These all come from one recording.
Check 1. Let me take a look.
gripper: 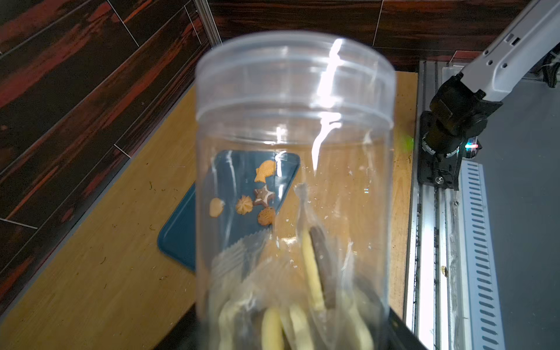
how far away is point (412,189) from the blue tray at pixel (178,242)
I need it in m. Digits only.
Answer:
0.498
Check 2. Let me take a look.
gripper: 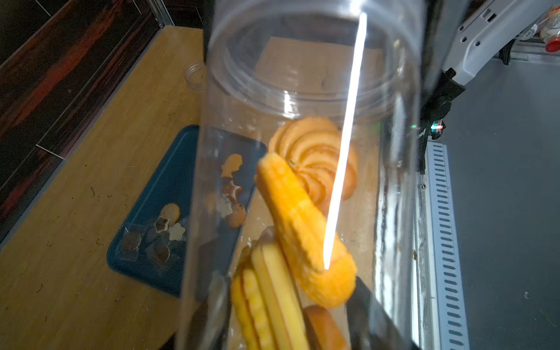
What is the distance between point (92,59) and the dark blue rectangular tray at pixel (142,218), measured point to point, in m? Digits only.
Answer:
0.415
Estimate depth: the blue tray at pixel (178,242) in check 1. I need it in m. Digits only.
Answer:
0.406
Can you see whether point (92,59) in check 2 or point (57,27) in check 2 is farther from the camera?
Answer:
point (92,59) in check 2
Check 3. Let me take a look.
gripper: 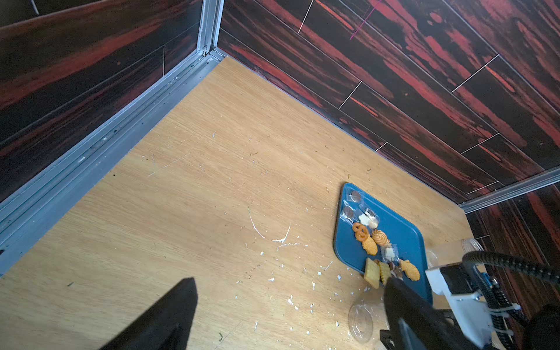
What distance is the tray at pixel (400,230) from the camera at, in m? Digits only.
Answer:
0.577
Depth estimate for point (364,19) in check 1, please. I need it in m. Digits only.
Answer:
0.564
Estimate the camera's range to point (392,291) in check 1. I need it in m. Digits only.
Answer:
0.331
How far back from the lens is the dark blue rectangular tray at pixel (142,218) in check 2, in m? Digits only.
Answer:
0.384
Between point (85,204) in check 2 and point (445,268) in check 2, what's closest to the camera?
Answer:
point (445,268) in check 2
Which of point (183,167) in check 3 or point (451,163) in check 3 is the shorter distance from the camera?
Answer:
point (183,167) in check 3
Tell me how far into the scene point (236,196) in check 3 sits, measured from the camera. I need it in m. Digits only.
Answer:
0.399
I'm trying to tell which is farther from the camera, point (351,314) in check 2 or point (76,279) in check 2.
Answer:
point (76,279) in check 2
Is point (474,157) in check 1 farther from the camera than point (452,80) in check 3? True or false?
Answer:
false
